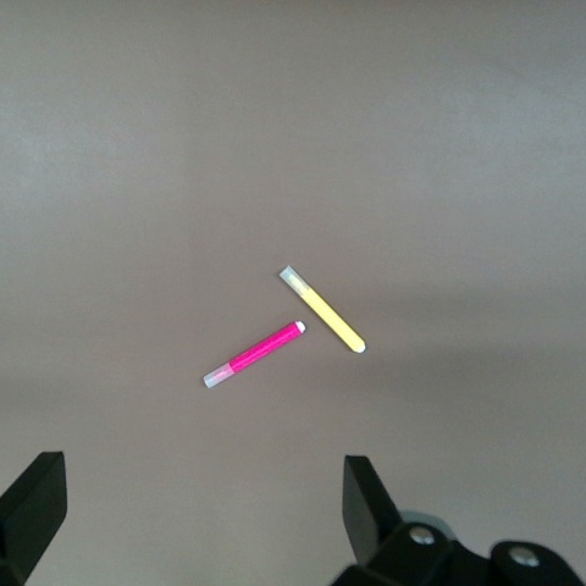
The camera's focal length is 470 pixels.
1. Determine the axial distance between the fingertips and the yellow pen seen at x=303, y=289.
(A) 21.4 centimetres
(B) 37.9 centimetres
B
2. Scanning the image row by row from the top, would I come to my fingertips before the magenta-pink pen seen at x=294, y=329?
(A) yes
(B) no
B
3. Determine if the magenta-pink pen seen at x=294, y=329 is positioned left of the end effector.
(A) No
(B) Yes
A
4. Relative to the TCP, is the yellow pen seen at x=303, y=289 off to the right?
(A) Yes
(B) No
A
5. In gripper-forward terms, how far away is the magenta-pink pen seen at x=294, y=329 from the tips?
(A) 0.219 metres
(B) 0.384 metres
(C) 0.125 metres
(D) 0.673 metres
B
